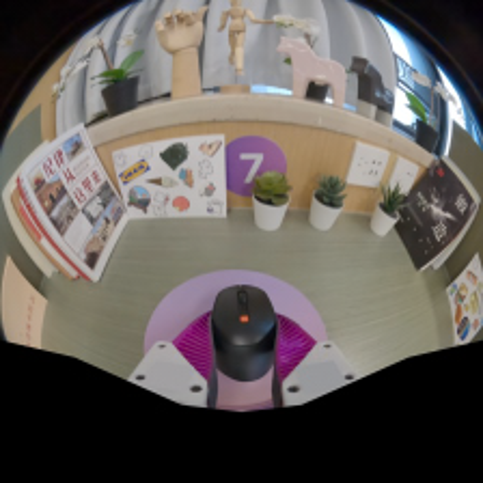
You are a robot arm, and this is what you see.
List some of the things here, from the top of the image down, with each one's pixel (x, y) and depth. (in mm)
purple round sign: [249, 158], 290 mm
white power outlet: [369, 162], 269 mm
sticker sheet: [171, 177], 300 mm
small potted succulent: [270, 195], 289 mm
small potted succulent: [326, 205], 304 mm
small potted succulent: [384, 216], 290 mm
purple round mat: [190, 298], 238 mm

